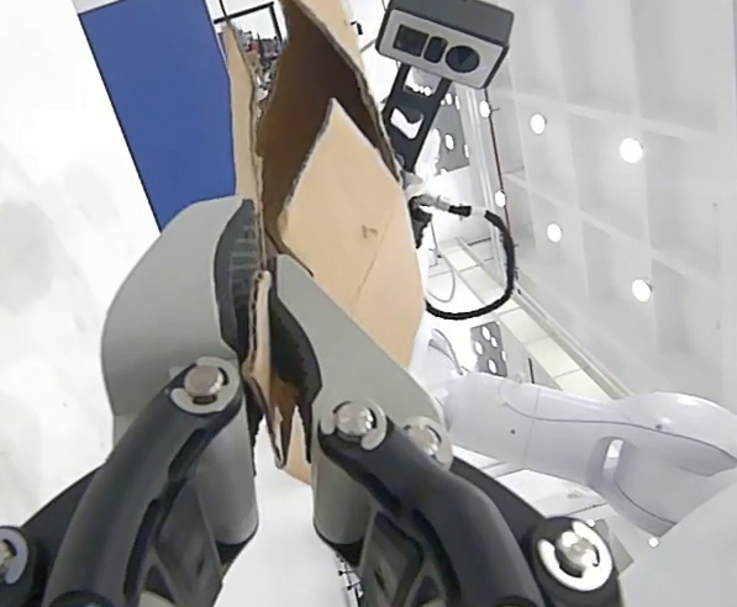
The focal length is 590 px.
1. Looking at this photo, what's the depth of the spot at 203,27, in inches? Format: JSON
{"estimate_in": 39.6}
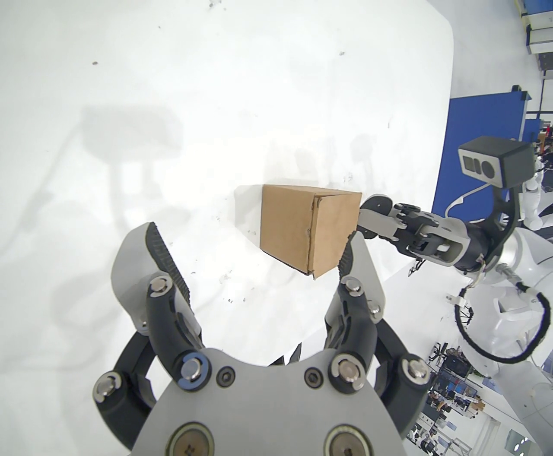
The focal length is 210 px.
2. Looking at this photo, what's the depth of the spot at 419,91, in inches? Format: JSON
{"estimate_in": 15.3}
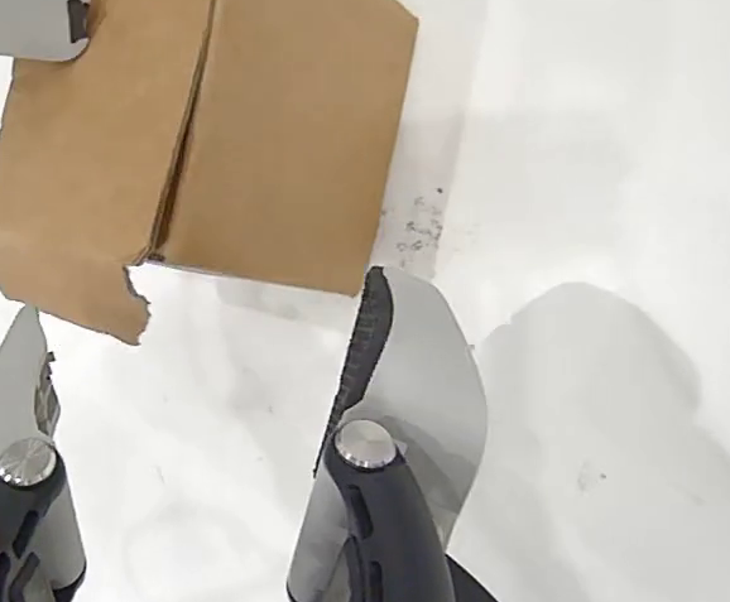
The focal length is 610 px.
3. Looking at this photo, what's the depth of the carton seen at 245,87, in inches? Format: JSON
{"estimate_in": 5.0}
